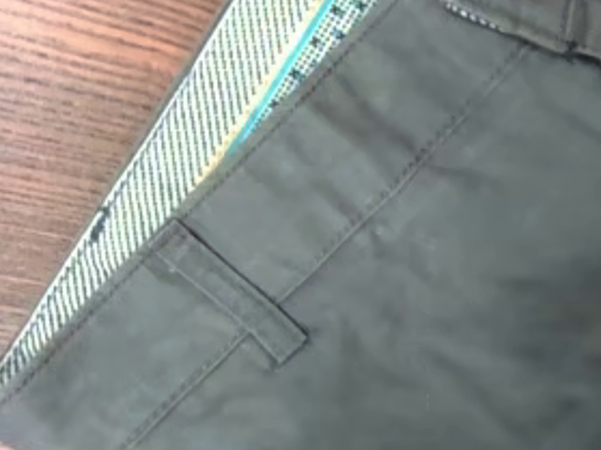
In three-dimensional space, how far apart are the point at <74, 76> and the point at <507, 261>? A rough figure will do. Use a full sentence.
The distance of the point at <74, 76> from the point at <507, 261> is about 13 cm.
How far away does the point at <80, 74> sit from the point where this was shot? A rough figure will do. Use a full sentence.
The camera is separated from the point at <80, 74> by 20 cm.
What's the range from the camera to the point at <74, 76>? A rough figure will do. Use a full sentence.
By my estimate, the point at <74, 76> is 20 cm from the camera.
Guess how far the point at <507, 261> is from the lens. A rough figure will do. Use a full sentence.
Along the camera's viewing axis, the point at <507, 261> is 21 cm out.
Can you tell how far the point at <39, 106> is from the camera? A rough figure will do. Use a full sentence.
The camera sees the point at <39, 106> at a depth of 20 cm.
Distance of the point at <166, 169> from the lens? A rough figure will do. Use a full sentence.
The point at <166, 169> lies at roughly 20 cm from the camera.
